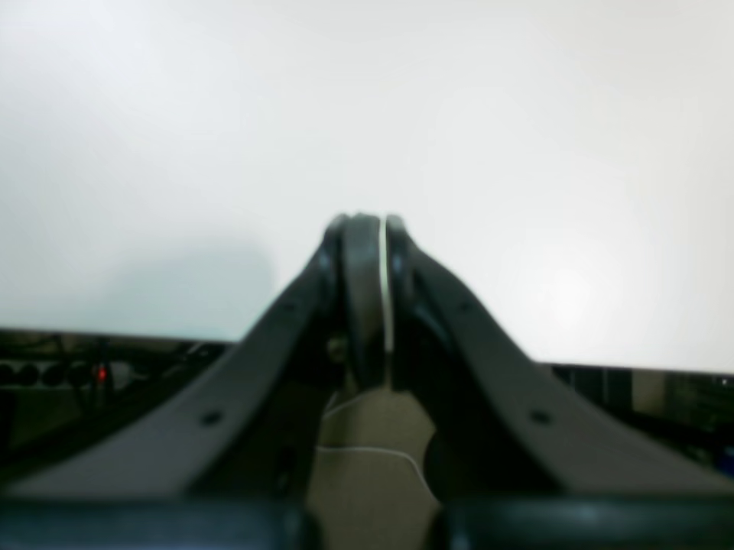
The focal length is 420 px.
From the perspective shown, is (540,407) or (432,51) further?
(432,51)

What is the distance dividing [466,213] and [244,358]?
0.414 feet

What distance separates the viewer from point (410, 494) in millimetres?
908

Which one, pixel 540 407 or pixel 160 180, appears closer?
pixel 540 407

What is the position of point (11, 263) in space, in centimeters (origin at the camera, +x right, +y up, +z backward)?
(-12.7, 0.4, -15.3)

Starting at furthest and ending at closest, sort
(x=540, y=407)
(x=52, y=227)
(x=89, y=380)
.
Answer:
(x=89, y=380), (x=52, y=227), (x=540, y=407)

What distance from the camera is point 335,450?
0.90 m

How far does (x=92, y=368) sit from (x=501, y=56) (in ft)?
2.91

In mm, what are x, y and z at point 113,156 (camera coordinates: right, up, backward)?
(-94, 44, -158)

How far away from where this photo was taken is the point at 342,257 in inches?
3.72

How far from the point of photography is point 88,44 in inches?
6.12

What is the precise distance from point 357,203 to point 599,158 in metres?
0.11

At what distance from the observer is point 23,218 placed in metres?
0.15

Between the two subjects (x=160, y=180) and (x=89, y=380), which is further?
(x=89, y=380)

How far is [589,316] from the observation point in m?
0.18

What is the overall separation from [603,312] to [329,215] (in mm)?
125

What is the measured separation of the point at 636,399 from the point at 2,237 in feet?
3.83

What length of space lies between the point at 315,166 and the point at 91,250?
88 mm

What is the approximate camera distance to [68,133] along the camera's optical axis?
155mm

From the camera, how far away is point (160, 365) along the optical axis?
796mm

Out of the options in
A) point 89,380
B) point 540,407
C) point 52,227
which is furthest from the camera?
point 89,380

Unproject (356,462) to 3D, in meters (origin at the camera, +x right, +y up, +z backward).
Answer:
(-0.021, -0.402, -0.899)

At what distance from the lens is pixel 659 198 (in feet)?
0.61
